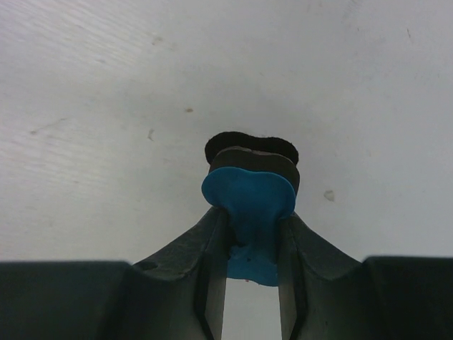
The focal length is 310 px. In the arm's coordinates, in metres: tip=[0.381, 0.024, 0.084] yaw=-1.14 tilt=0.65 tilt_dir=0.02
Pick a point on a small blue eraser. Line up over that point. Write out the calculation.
Small blue eraser: at (250, 198)
Going straight down, the gripper lands at: (251, 205)
Error right in the picture ≈ -0.009 m
Error up in the picture ≈ 0.015 m
Picture right, in the arm's axes = (cos(yaw), sin(yaw)) = (cos(-1.14), sin(-1.14)) = (0.418, -0.909)
Picture up, in the arm's axes = (-sin(yaw), cos(yaw)) = (0.909, 0.418)
Move = error right × picture right + error up × picture up = -0.009 × (0.418, -0.909) + 0.015 × (0.909, 0.418) = (0.010, 0.014) m
Target = tip + move = (0.381, 0.024) + (0.010, 0.014) = (0.391, 0.038) m
Distance to move = √(0.010² + 0.014²) = 0.017 m
Lined up already (within 0.02 m)? 0.017 < 0.02, so yes
